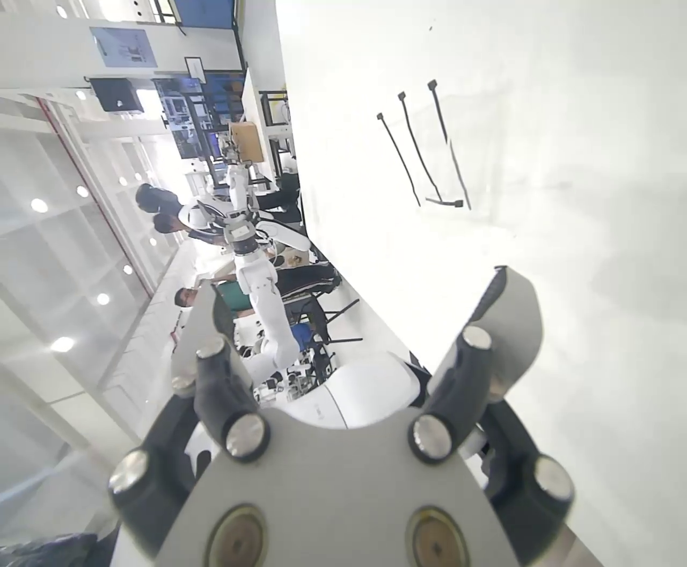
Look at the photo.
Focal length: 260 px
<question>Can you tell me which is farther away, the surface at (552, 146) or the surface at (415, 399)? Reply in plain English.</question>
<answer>Looks like the surface at (415, 399).</answer>
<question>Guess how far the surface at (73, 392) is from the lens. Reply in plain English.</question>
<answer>It's 3166 mm away.</answer>
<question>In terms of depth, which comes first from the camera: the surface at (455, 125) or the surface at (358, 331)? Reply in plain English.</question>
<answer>It's the surface at (455, 125).</answer>
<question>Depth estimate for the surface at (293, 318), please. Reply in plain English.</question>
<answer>Its depth is about 3137 mm.</answer>
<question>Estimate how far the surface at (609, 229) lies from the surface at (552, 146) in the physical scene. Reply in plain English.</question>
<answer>57 mm</answer>
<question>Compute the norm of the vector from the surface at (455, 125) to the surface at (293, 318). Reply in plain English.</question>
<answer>Just about 3123 mm.</answer>
